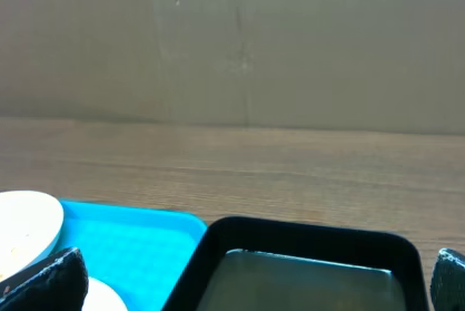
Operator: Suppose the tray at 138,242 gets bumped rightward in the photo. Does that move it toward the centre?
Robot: yes
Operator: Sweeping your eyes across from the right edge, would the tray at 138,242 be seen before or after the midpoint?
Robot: after
